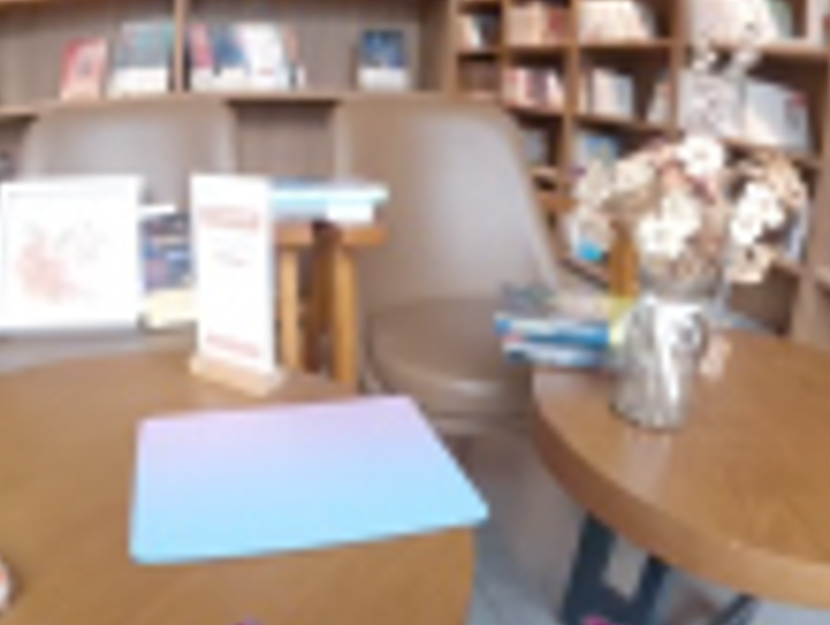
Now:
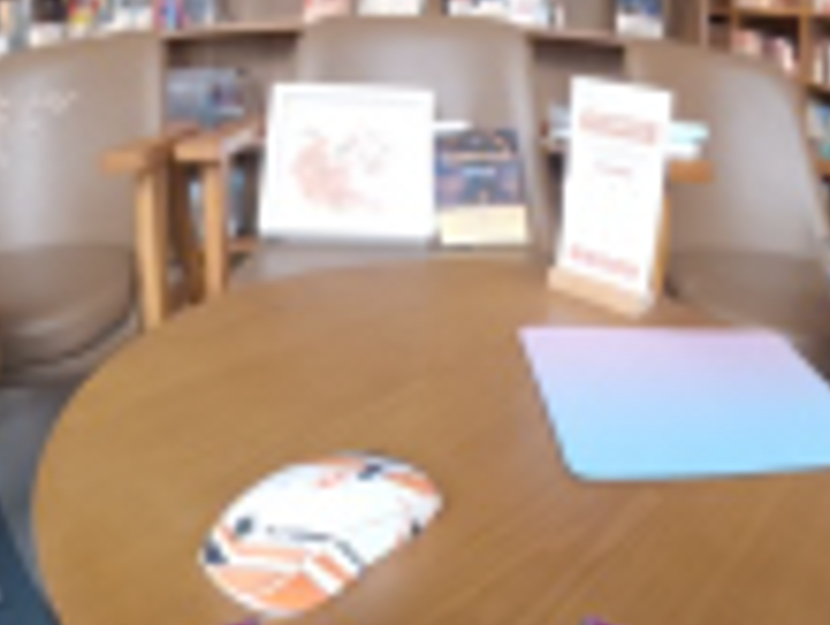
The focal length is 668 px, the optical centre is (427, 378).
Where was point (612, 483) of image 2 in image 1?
[167, 565]
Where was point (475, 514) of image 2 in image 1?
[43, 596]
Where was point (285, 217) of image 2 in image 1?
[9, 313]
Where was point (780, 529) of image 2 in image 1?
[320, 600]
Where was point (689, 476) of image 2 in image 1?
[243, 553]
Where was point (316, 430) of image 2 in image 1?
out of view
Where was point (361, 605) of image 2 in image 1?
out of view
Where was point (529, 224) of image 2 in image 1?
hidden
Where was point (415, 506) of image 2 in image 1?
out of view
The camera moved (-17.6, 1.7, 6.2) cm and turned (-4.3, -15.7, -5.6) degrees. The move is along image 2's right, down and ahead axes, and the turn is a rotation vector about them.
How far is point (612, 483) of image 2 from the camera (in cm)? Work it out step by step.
Match in image 1: (167, 565)
Lens distortion: too large to triangulate
Estimated depth ≈ 38.8 cm
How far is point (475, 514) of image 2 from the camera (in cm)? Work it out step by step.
Match in image 1: (43, 596)
Lens distortion: too large to triangulate
Estimated depth ≈ 36.3 cm
